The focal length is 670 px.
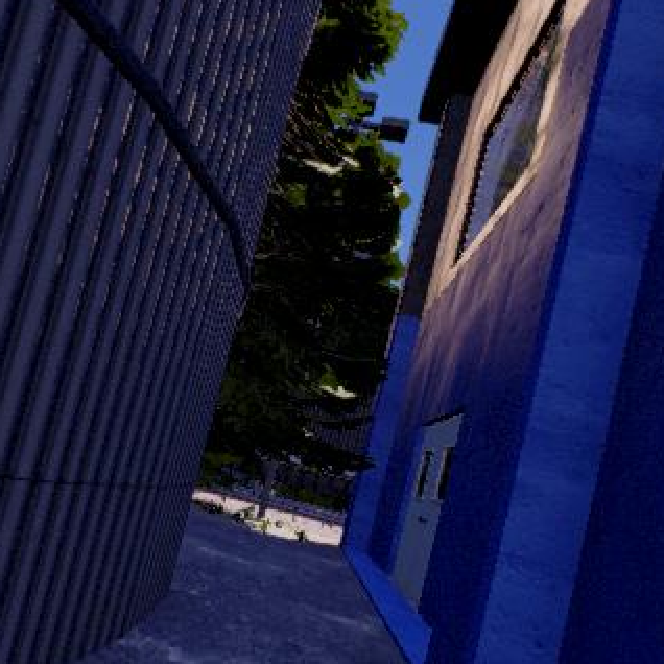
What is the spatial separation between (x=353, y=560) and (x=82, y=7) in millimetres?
10613

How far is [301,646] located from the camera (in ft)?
16.1

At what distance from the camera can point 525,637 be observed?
398 centimetres

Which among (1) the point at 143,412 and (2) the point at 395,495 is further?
(2) the point at 395,495

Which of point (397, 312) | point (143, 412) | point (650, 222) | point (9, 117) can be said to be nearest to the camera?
point (9, 117)

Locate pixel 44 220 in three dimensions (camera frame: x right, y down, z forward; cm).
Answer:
(-112, -43, 251)

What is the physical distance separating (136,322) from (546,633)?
2.96m

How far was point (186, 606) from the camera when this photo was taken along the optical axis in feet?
16.8

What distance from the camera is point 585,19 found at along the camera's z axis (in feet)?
17.8

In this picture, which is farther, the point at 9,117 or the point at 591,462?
the point at 591,462

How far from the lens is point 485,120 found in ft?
42.7

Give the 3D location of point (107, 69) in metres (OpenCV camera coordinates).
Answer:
(-0.94, -1.06, 2.77)

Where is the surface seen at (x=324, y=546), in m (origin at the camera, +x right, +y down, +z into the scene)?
(-0.20, 4.41, 13.38)

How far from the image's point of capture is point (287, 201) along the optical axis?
39.6 feet

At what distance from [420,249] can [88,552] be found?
493 inches

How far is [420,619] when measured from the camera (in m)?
7.41

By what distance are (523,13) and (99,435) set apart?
11170 millimetres

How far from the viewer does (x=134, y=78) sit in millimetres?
2921

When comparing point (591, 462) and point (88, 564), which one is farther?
point (591, 462)

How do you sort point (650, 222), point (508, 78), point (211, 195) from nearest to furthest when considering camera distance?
point (211, 195), point (650, 222), point (508, 78)

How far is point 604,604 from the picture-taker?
12.0 feet

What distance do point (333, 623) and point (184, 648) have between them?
238cm

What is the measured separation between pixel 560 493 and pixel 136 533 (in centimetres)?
255
